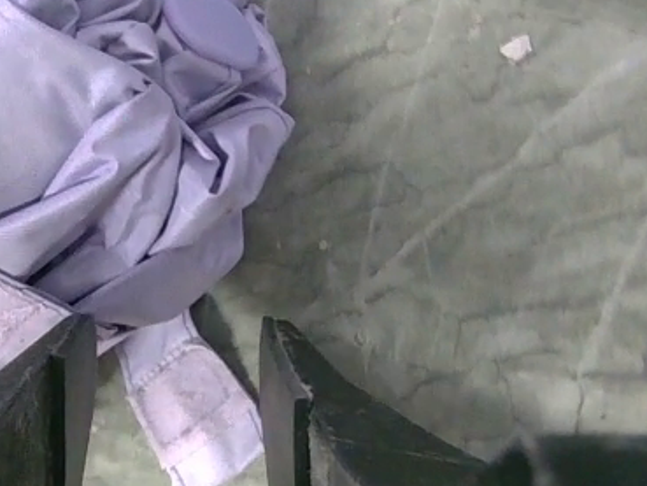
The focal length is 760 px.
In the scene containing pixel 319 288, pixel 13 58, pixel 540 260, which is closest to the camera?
pixel 13 58

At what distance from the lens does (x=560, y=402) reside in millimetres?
127

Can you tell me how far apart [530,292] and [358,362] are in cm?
3.5

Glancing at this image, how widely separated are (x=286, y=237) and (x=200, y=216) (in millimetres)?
25

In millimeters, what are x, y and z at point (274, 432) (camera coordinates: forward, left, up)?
(117, 8, -29)

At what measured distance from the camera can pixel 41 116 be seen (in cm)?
11.3

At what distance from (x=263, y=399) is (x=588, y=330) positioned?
55mm

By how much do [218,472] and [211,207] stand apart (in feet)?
0.220

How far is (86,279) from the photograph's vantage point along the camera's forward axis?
0.476ft

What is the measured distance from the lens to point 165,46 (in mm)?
118

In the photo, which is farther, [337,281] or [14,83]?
[337,281]

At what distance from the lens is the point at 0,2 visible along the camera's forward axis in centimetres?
10.3

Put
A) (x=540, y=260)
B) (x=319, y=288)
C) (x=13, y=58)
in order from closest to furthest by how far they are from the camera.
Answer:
(x=13, y=58) → (x=540, y=260) → (x=319, y=288)

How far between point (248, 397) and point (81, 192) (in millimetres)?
62

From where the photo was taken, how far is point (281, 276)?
0.152m

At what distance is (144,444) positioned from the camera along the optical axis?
17.9cm

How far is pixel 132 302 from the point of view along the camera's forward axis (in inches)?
5.82

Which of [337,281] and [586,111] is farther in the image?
[337,281]

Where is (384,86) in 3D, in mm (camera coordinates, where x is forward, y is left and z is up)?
(136, -10, 27)

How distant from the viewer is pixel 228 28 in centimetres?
12.8

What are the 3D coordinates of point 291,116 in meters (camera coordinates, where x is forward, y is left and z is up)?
(0.147, 0.007, 0.024)

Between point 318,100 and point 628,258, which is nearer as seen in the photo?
point 628,258

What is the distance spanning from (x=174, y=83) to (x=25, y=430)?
0.199 ft
